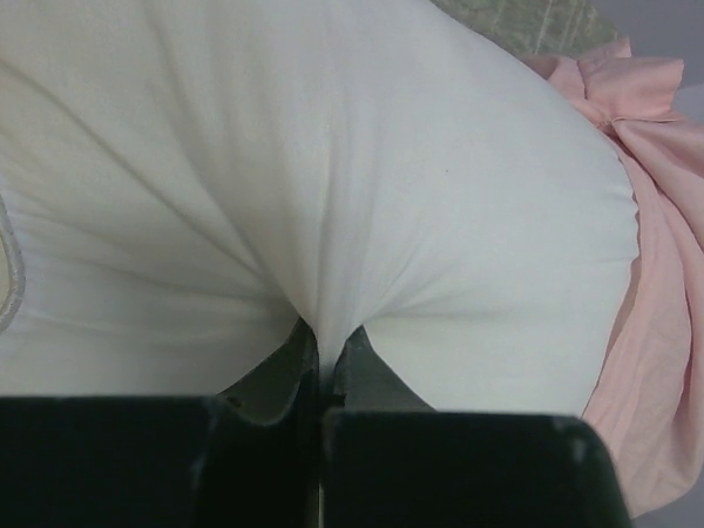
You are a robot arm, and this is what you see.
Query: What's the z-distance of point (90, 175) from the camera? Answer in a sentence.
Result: Seen from the camera, point (90, 175) lies at a depth of 14.8 centimetres.
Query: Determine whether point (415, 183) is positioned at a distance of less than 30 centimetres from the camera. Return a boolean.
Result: True
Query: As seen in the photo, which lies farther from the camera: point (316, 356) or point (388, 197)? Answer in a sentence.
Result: Between point (316, 356) and point (388, 197), the greater distance from the camera belongs to point (388, 197).
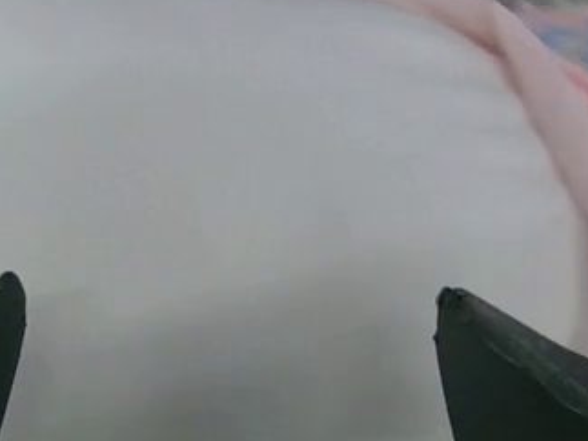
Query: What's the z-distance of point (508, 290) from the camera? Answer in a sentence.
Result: Seen from the camera, point (508, 290) lies at a depth of 23.7 centimetres.
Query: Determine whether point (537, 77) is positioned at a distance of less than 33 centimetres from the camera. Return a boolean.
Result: True
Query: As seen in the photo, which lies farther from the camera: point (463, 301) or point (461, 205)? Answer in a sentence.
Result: Between point (463, 301) and point (461, 205), the greater distance from the camera belongs to point (461, 205).
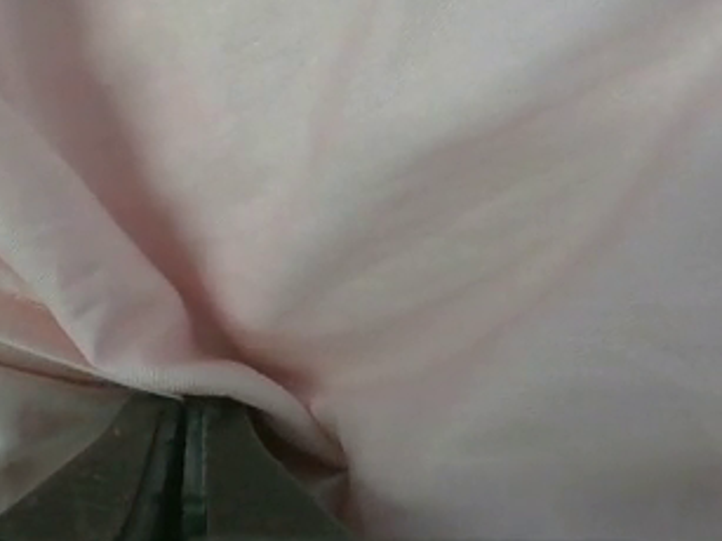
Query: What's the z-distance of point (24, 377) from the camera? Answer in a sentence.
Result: Seen from the camera, point (24, 377) lies at a depth of 13.0 centimetres.
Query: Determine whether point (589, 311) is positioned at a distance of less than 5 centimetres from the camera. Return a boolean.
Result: False
